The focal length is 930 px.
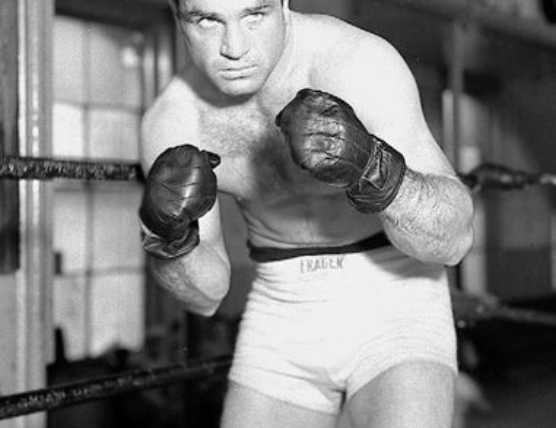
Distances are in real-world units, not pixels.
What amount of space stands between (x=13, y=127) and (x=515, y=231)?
5.44 m

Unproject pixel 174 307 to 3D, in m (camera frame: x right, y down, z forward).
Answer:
(-0.48, 0.43, 4.30)

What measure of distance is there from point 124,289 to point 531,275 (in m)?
3.52

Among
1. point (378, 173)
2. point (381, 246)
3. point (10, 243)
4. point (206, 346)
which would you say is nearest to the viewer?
point (378, 173)

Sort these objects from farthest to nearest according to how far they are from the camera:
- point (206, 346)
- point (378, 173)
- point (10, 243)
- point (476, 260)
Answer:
point (476, 260) → point (206, 346) → point (10, 243) → point (378, 173)

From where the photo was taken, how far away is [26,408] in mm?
1384

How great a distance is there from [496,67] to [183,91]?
4698 mm

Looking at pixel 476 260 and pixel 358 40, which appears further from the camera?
pixel 476 260

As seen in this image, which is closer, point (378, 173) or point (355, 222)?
point (378, 173)

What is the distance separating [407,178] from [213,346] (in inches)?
103

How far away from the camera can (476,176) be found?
7.02 ft

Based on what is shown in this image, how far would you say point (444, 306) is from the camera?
1.45 m

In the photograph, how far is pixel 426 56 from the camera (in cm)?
453

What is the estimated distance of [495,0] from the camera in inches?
194

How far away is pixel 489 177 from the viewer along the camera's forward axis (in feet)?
7.02

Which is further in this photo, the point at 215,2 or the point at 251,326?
the point at 251,326

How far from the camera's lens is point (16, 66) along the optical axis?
2.07 m

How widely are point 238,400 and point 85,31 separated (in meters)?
2.98

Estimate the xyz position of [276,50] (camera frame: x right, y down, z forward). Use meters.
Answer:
(0.00, -0.22, 1.25)

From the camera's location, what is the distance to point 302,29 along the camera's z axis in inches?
55.0

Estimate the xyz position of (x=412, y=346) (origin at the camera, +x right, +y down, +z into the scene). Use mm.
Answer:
(194, 192, 1364)

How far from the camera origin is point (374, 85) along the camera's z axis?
4.27 ft

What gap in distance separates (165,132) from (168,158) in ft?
0.68
